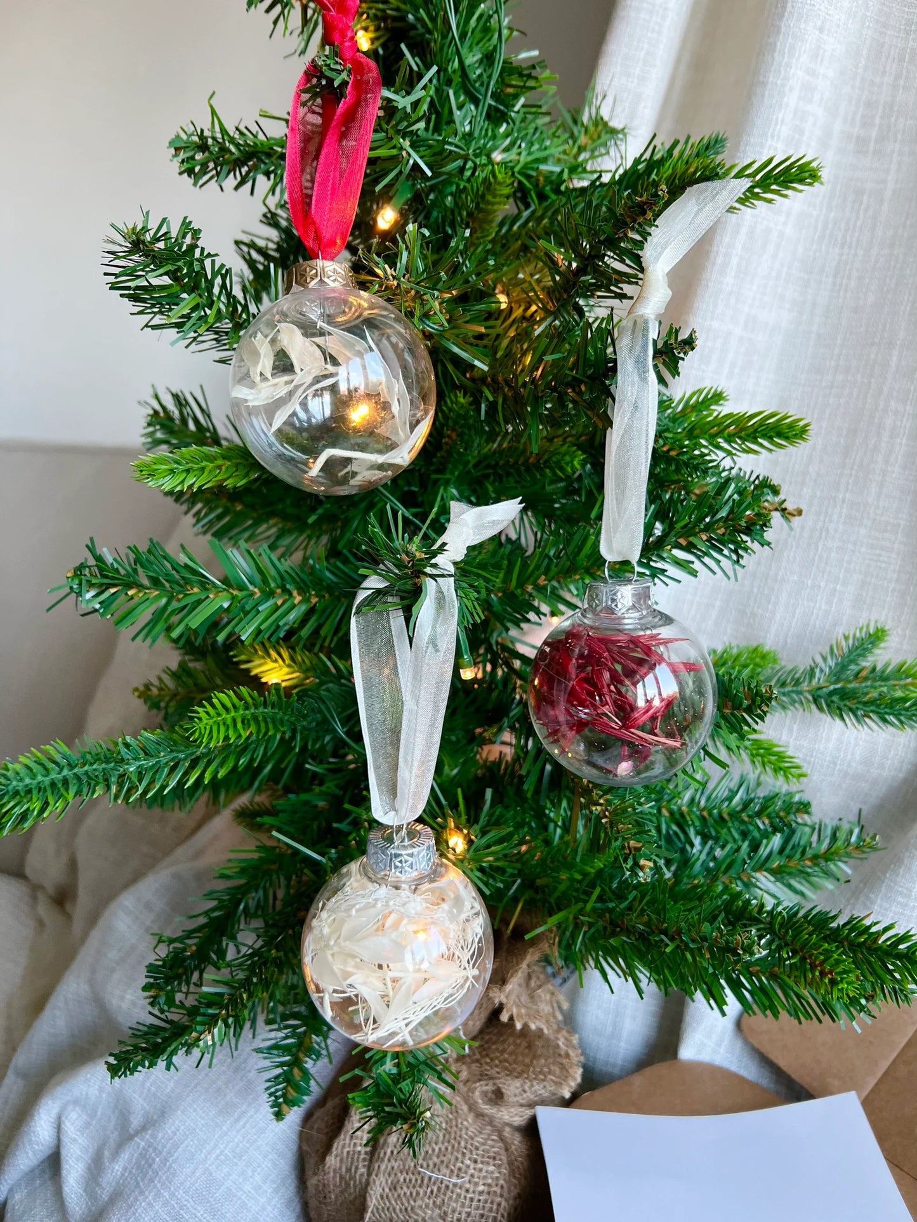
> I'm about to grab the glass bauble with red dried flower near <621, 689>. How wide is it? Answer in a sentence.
The width of the glass bauble with red dried flower near <621, 689> is 61 millimeters.
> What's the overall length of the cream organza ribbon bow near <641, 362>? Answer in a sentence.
Tip to tip, the cream organza ribbon bow near <641, 362> measures about 119 millimeters.
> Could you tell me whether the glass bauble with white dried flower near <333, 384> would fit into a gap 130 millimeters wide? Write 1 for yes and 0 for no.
1
